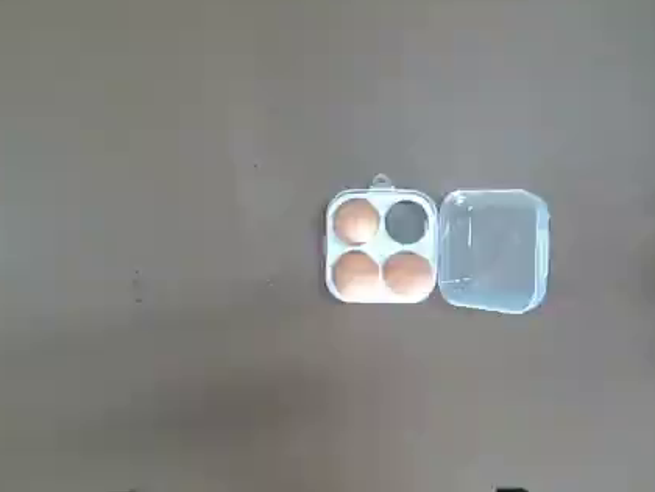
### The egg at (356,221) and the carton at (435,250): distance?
approx 3.1 inches

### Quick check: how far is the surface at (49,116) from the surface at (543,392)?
Around 21.4 inches, point to point.

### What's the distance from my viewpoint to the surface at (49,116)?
That's 23.3 inches.

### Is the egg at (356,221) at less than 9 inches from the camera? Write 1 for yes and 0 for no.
0

